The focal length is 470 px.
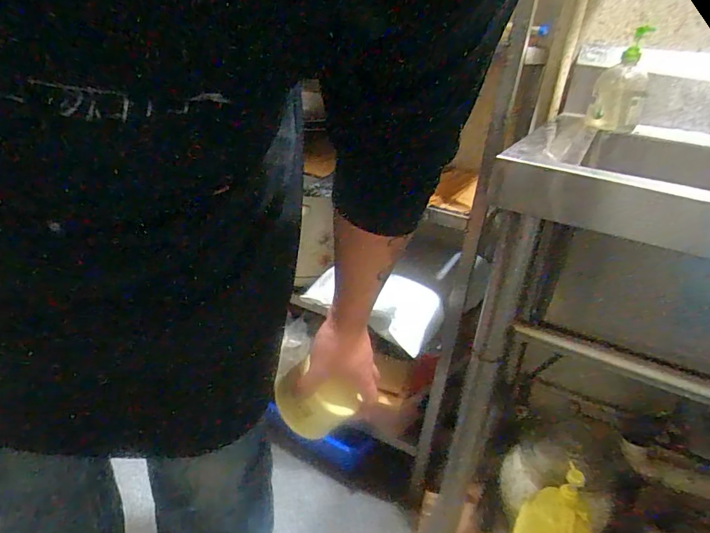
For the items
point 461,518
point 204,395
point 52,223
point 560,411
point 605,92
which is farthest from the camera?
point 560,411

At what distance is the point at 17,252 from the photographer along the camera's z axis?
45.6 cm

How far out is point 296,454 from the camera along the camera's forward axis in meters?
1.171

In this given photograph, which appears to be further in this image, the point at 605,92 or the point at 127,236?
the point at 605,92

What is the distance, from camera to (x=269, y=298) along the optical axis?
0.512 m

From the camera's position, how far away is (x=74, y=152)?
0.457 m

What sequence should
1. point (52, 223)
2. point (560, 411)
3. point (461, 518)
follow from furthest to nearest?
1. point (560, 411)
2. point (461, 518)
3. point (52, 223)

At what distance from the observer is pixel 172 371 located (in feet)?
1.669

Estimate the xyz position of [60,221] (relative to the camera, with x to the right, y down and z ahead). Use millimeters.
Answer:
(-289, -44, 466)

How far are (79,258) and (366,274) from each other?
0.293m

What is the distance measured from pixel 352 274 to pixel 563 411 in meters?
0.783

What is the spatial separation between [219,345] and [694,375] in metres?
0.509

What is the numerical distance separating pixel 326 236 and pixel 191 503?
587mm

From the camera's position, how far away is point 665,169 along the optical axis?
3.298ft

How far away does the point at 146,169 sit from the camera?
1.581ft

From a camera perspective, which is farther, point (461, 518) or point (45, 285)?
point (461, 518)

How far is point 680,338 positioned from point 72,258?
679 mm

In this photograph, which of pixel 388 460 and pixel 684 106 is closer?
pixel 684 106

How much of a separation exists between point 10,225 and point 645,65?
0.963 metres

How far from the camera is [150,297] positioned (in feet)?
1.639

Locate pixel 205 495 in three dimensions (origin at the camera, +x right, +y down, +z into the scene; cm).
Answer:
(-16.9, 25.8, 53.7)

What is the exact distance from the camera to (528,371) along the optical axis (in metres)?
1.120

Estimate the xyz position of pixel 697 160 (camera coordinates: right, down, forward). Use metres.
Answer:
(0.692, -0.214, 0.956)
